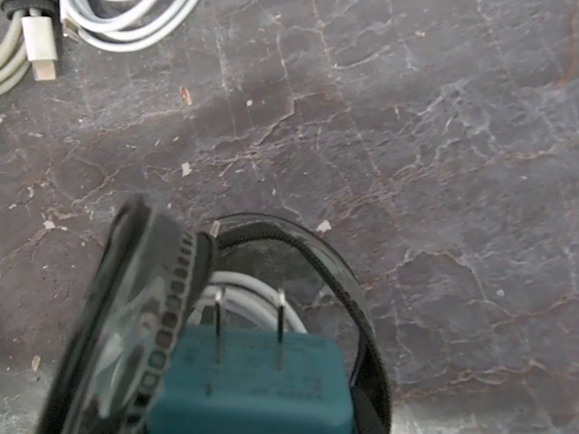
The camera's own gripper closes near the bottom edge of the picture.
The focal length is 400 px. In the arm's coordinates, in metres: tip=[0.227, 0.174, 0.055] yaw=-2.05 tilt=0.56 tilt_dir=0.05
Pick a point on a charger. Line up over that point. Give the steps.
Charger: at (248, 411)
Spot straight below the gripper: (236, 428)
Error right in the picture ≈ 0.008 m
Error up in the picture ≈ 0.013 m
Picture right, in the arm's axes = (cos(yaw), sin(yaw)) = (cos(-2.05), sin(-2.05)) = (-0.461, -0.887)
Picture up, in the arm's axes = (-sin(yaw), cos(yaw)) = (0.887, -0.461)
Move = error right * picture right + error up * picture up = 0.008 * (-0.461, -0.887) + 0.013 * (0.887, -0.461) = (0.008, -0.013) m
Goal = tip + move = (0.227, 0.174) + (0.008, -0.013) = (0.235, 0.161) m
Distance to move = sqrt(0.008^2 + (-0.013)^2) = 0.015 m
Lined up to begin with (within 0.02 m)? 0.015 < 0.02, so yes
